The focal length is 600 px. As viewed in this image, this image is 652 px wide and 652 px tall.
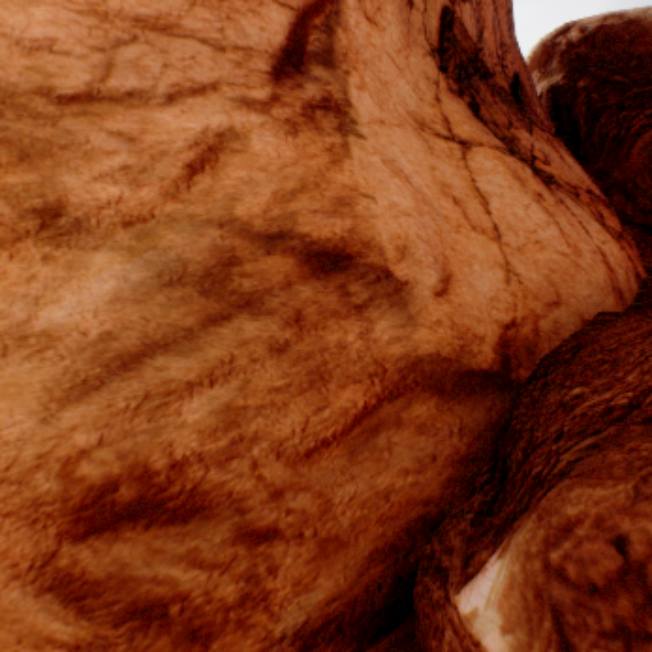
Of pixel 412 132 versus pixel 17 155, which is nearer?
pixel 17 155

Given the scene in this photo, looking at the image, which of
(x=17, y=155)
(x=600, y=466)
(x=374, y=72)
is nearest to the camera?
(x=600, y=466)

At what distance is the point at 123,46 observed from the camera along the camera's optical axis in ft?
19.1

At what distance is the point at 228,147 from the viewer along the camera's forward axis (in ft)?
19.4

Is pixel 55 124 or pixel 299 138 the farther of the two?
pixel 299 138

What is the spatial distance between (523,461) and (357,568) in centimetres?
200

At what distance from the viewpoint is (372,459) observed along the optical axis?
6.14 metres

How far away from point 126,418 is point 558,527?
11.8 feet

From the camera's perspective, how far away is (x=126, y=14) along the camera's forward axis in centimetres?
587

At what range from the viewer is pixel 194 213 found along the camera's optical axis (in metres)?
5.83

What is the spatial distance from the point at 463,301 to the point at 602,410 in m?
1.87

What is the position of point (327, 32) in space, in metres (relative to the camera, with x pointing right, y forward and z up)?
(0.03, 7.04, 3.62)

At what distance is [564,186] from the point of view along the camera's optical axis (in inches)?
356

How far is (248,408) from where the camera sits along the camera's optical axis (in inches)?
222

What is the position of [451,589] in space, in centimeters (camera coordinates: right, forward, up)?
(120, 588, -242)

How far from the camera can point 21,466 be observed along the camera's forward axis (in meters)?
5.34

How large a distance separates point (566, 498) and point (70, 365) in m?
4.22

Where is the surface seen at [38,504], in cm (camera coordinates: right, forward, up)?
(-241, 548, -146)

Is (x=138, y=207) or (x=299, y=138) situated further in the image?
(x=299, y=138)

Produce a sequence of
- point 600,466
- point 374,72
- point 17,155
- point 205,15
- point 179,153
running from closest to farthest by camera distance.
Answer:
point 600,466, point 17,155, point 179,153, point 205,15, point 374,72

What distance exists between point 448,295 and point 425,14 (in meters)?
4.74

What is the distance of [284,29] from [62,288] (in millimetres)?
3789

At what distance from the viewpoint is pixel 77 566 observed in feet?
18.8
